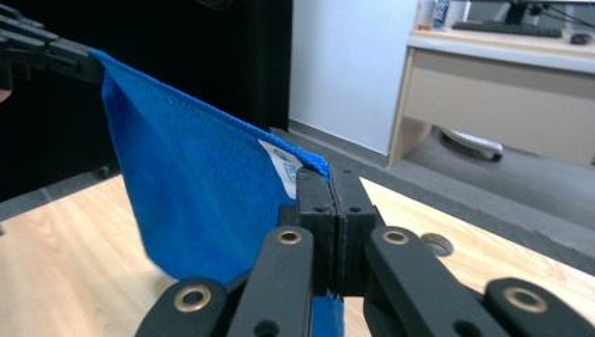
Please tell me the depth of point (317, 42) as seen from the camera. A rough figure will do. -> 1.7 meters
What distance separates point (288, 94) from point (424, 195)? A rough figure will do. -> 0.9 meters
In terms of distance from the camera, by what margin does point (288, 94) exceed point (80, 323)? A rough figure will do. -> 1.5 meters
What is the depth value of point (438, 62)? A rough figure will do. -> 1.4 meters
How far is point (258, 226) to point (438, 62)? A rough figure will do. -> 1.5 meters
